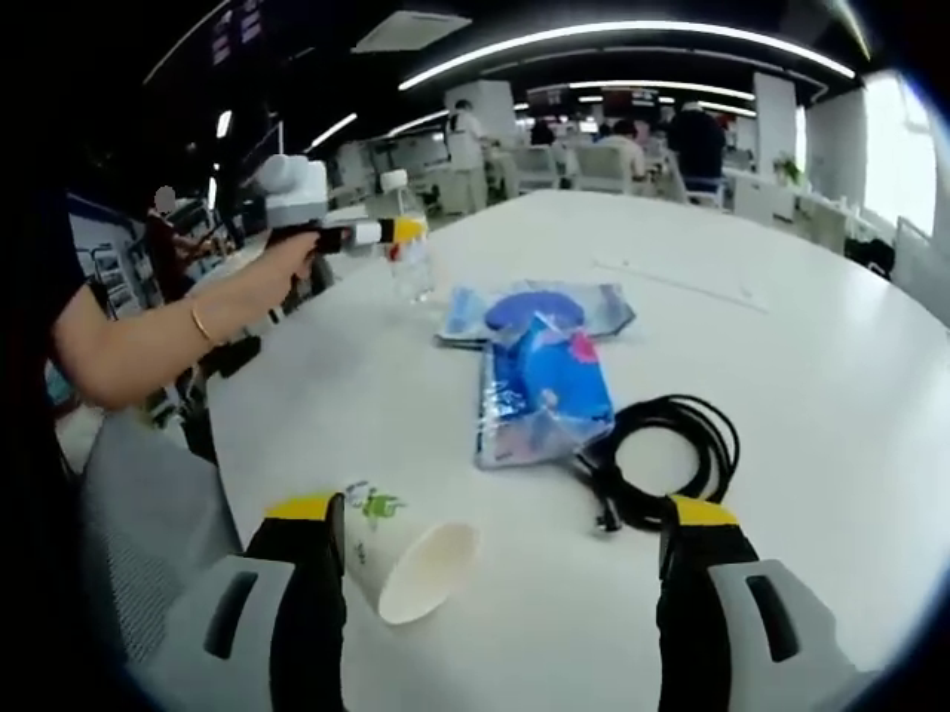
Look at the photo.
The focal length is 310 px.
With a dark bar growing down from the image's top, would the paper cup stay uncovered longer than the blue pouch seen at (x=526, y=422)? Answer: yes
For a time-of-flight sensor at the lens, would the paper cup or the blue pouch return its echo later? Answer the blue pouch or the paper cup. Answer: the blue pouch
